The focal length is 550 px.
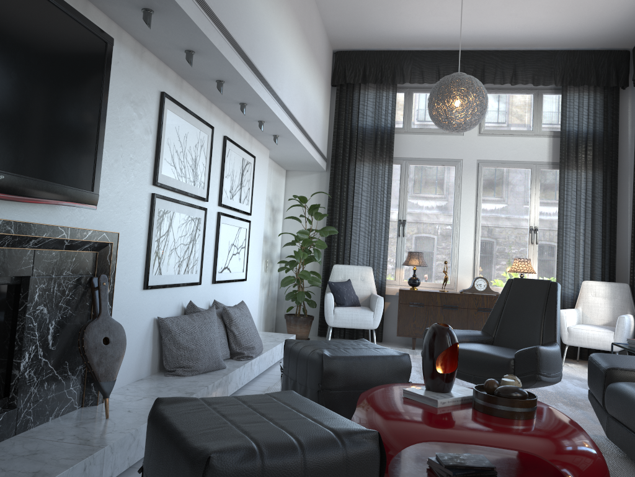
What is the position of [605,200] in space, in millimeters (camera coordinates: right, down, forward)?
(3019, -169, 5759)

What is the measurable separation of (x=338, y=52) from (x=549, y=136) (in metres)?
2.54

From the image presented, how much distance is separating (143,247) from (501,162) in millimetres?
4420

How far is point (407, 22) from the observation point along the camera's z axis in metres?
5.58

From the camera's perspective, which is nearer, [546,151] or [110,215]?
[110,215]

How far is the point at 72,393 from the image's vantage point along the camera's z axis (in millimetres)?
2309

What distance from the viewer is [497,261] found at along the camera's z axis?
6.04m

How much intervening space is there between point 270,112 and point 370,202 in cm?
247

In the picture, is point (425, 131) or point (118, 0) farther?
point (425, 131)

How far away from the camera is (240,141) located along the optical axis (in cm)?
445

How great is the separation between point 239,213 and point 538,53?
380 cm

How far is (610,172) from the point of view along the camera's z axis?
5.84 metres

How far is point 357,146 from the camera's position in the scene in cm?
626

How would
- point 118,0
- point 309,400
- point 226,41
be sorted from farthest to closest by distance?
point 226,41, point 118,0, point 309,400

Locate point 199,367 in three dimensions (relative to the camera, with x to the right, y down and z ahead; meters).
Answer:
(-0.68, 0.86, 3.15)

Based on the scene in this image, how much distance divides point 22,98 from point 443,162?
16.4 ft

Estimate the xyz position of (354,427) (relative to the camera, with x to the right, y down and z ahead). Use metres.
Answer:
(0.11, 0.62, 1.63)

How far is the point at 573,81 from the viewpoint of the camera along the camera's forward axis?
19.4ft

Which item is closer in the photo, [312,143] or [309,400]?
[309,400]

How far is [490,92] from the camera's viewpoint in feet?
20.3

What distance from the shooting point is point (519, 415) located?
2.07 metres

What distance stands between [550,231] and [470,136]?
1.36 meters

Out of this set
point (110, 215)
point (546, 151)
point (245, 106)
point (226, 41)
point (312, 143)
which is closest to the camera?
point (110, 215)
